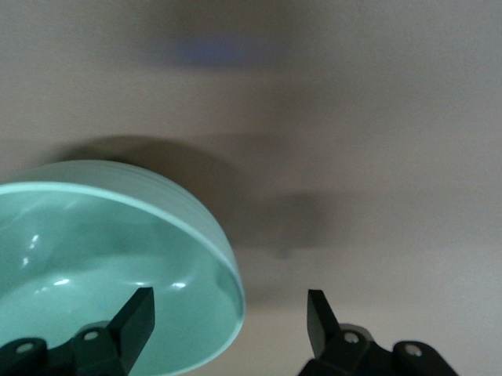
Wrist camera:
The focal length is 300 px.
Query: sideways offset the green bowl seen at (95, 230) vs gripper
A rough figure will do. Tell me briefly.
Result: Approximately 0.08 m left.
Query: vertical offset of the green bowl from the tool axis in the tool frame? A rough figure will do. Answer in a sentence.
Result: Nudge it 0.04 m up.
